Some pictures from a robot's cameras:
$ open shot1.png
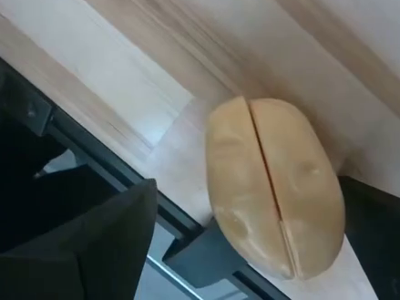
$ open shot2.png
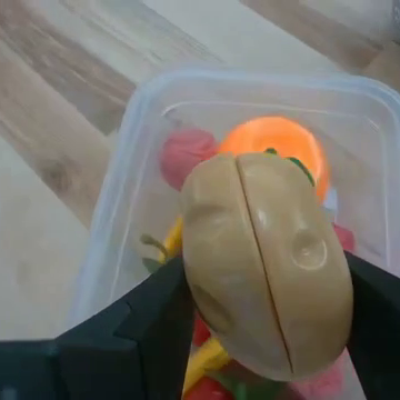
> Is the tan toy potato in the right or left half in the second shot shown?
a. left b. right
b
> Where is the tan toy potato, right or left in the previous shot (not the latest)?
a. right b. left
a
